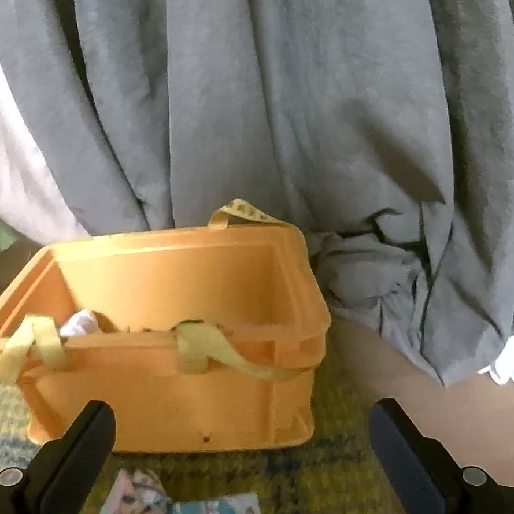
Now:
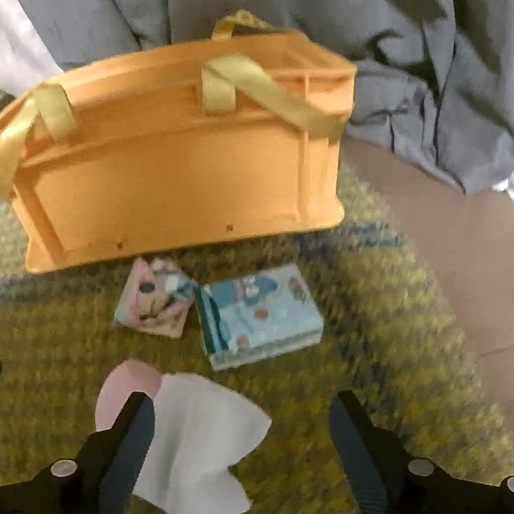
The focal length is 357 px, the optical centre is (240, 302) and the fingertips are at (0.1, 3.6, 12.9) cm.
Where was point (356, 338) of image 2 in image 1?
out of view
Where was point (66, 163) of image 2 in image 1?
[61, 373]
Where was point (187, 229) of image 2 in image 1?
[169, 440]
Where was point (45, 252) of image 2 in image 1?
[44, 430]
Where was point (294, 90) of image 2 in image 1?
[263, 355]
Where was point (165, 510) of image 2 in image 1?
out of view
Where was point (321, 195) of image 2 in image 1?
[290, 418]
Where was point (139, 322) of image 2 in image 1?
out of view
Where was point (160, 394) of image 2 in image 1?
out of view
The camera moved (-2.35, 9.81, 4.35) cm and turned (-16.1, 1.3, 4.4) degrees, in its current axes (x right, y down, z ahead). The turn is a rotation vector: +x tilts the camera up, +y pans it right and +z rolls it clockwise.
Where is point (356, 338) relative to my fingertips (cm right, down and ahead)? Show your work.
In image 1: out of view, so can't triangulate
Depth by eye ≈ 22.8 cm
Right of the camera ≈ 7.7 cm
Down from the camera ≈ 2.4 cm
Offset = (right, down, depth) - fingertips = (7.7, 2.4, 22.8) - (0.1, 3.6, 12.9) = (7.6, -1.2, 9.9) cm
Would the fingertips close on that exact spot? no
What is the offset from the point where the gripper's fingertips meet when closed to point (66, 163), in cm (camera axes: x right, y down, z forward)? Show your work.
In image 1: (61, 373)
Lens distortion: too large to triangulate
Depth by eye ≈ 22.3 cm
Right of the camera ≈ -12.7 cm
Down from the camera ≈ -10.0 cm
Offset = (right, down, depth) - fingertips = (-12.7, -10.0, 22.3) - (0.1, 3.6, 12.9) = (-12.8, -13.6, 9.4) cm
Would the fingertips close on that exact spot? no
